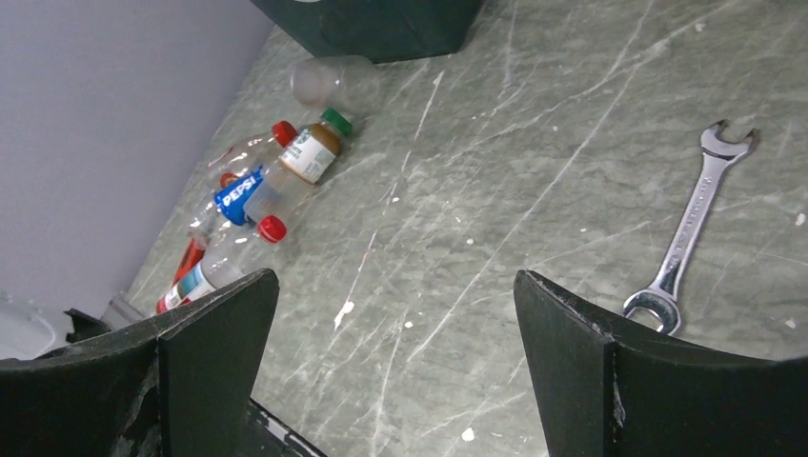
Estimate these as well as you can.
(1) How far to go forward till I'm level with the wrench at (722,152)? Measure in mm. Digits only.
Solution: 150
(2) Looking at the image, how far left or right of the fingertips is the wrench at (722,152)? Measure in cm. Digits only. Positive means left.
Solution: -23.0
